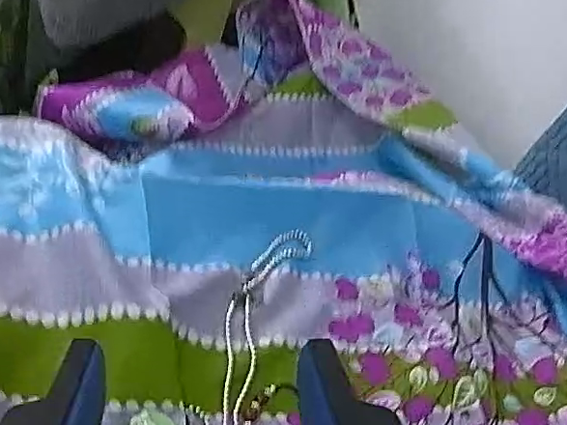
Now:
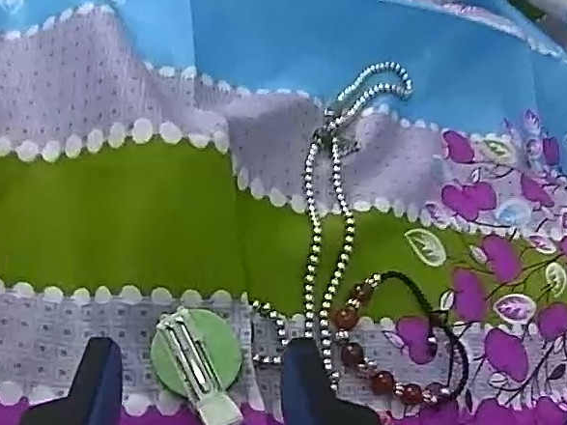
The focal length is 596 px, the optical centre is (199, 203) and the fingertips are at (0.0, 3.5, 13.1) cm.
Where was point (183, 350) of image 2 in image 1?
out of view
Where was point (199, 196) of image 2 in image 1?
[151, 348]
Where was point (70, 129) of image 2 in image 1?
[74, 307]
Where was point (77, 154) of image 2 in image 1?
[79, 323]
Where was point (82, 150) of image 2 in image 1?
[82, 321]
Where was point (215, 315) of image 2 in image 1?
[164, 415]
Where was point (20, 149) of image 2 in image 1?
[44, 319]
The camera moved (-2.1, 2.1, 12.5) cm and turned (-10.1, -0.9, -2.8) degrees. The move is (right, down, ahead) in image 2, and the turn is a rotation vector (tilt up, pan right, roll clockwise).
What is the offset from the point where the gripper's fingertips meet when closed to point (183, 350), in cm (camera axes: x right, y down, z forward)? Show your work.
In image 1: out of view, so can't triangulate
Depth ≈ 15.9 cm
Right of the camera = (x - centre x) · depth / focal length = (183 - 199) · 15.9 / 596 = -0.4 cm
Down from the camera = (y - centre y) · depth / focal length = (350 - 203) · 15.9 / 596 = 3.9 cm
Offset = (right, down, depth) - fingertips = (-0.4, 3.9, 15.9) - (0.0, 3.5, 13.1) = (-0.4, 0.4, 2.8) cm
Between the fingers? no
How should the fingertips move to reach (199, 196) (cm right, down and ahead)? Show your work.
In image 1: (151, 348)
Lens distortion: small
With the camera's turn undone = (151, 348) rotated by (10.1, 0.9, 2.8) degrees = (157, 238)
Parallax in x = 157 - 199 = -42 px
Pixels from centre = 157 - 199 = -42 px
Depth = (focal length · move right - pixels from centre · move ahead) / parallax = (596 · (-2.1) - (-42) · 12.5) / (-42) = (-1251.6 - (-525)) / (-42) = -726.6 / (-42) = 17.3 cm
Right of the camera = (x - centre x) · depth / focal length = (199 - 199) · 17.3 / 596 = 0.0 cm
Down from the camera = (y - centre y) · depth / focal length = (196 - 203) · 17.3 / 596 = -0.2 cm
Offset = (right, down, depth) - fingertips = (0.0, -0.2, 17.3) - (0.0, 3.5, 13.1) = (0.0, -3.7, 4.2) cm
Between the fingers? no
